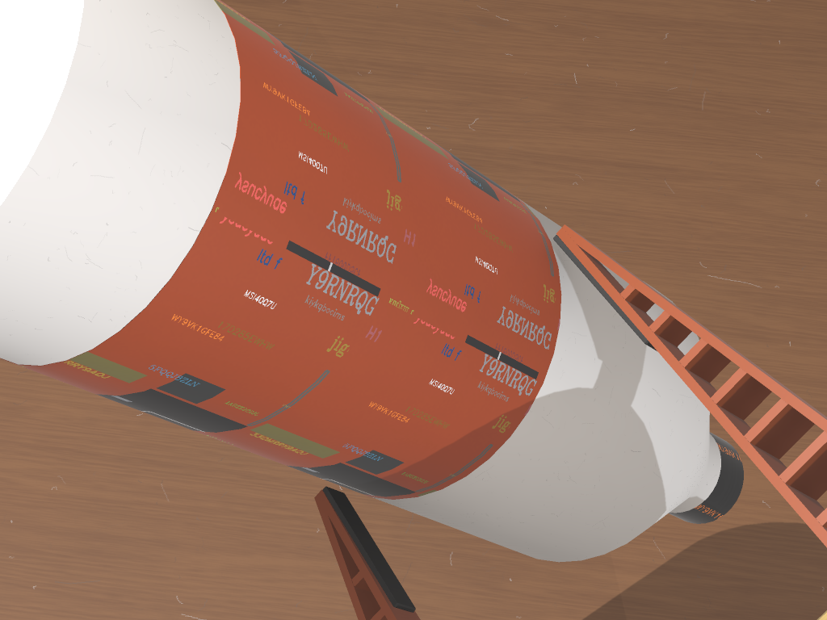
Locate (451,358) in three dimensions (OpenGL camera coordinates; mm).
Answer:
(9, -11, -362)

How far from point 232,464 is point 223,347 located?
0.333m

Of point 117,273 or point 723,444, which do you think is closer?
point 117,273

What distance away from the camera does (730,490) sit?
0.515 m

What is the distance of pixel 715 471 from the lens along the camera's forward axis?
1.660 ft

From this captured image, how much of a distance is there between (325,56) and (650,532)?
0.309m

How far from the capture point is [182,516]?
0.634 meters

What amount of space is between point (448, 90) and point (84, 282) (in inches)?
20.20

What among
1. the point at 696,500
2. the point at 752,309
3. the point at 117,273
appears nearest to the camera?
the point at 117,273

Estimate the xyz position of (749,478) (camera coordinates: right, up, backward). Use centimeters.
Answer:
(13.7, -6.9, -65.0)

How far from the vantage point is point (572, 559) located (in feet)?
1.493

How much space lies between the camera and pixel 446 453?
0.381 m

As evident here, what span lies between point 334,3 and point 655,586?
1.206 ft

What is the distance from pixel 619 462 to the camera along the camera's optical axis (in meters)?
0.419

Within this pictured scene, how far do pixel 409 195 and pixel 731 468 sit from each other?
0.210m

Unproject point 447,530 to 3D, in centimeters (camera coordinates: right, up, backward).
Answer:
(1.4, -8.8, -63.2)

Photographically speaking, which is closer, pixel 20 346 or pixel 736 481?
pixel 20 346

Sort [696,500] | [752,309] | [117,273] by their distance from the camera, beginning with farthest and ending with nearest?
[752,309], [696,500], [117,273]

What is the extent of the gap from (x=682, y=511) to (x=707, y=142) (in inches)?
11.95

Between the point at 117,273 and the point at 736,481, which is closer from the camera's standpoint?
the point at 117,273

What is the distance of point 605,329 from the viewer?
16.02 inches

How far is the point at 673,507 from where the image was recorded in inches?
18.30

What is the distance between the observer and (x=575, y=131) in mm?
775
